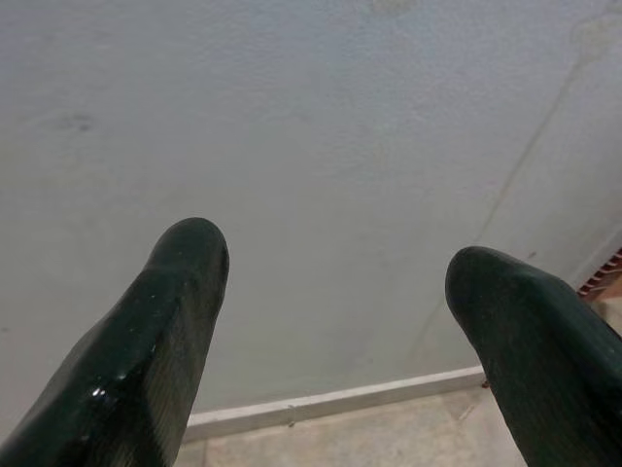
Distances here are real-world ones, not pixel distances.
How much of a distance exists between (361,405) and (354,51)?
76.2 cm

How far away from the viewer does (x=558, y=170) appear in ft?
1.72

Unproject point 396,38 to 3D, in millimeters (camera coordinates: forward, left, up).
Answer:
(346, -72, 173)

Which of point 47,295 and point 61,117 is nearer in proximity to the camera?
point 61,117

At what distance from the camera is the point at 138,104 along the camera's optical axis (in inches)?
12.97

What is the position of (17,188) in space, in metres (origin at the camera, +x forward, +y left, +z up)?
(0.354, 0.266, 0.042)

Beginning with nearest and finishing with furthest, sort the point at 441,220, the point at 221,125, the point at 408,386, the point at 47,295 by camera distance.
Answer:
the point at 221,125 → the point at 47,295 → the point at 441,220 → the point at 408,386

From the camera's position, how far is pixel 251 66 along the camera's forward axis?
33.1 cm

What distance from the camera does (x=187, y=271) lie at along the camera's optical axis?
0.245 ft

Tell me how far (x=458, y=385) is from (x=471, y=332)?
0.97 metres

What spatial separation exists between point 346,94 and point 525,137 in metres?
0.24

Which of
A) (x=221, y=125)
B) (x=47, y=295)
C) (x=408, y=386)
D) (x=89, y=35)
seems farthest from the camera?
(x=408, y=386)

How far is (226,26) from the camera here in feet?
1.01

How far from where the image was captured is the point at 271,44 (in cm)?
32.4

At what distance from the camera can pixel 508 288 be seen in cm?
7.9

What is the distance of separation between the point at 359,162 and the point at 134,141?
0.733 ft

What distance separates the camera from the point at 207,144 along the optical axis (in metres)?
0.37

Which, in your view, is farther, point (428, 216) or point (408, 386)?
point (408, 386)

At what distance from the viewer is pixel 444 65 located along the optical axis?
0.38 m

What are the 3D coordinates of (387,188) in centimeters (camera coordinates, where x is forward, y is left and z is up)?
(46.7, -8.7, 5.4)

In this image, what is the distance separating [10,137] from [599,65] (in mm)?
577

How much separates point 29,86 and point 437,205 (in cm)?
43.8
